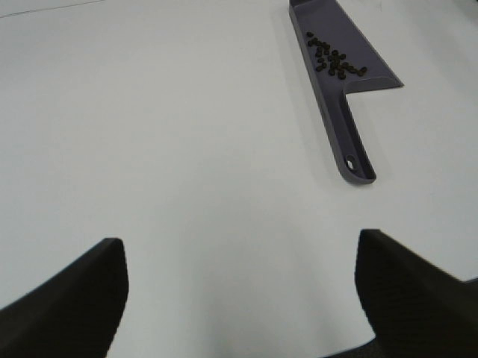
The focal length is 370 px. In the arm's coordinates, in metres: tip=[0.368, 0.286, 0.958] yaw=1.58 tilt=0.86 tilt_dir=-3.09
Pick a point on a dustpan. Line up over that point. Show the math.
Dustpan: at (340, 44)
Where the gripper would land: (242, 325)
Offset right in the picture ≈ 0.130 m
Offset up in the picture ≈ 0.345 m
Picture right, in the arm's axes = (cos(yaw), sin(yaw)) = (cos(1.58), sin(1.58)) = (-0.009, 1.000)
Picture up, in the arm's axes = (-sin(yaw), cos(yaw)) = (-1.000, -0.009)
Move = offset right × picture right + offset up × picture up = 0.130 × (-0.009, 1.000) + 0.345 × (-1.000, -0.009) = (-0.346, 0.127) m
New position = tip + move = (0.368, 0.286) + (-0.346, 0.127) = (0.022, 0.413) m
Distance to move = √((-0.346)² + 0.127²) = 0.369 m
Lined up before the move (within 0.02 m)? 0.369 ≥ 0.02, so no
